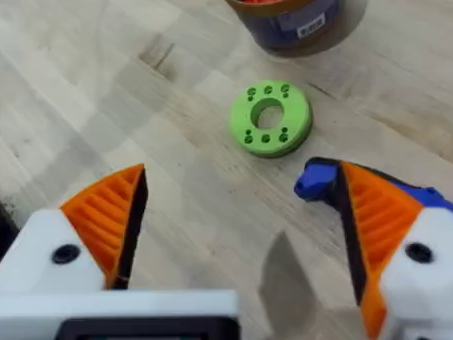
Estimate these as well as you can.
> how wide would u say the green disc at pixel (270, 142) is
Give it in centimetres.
Roughly 8.8cm
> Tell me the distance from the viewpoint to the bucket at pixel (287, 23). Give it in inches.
Roughly 14.6in
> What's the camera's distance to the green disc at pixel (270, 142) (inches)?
Roughly 15.1in
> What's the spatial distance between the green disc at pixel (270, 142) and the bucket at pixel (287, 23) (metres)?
Roughly 0.122m
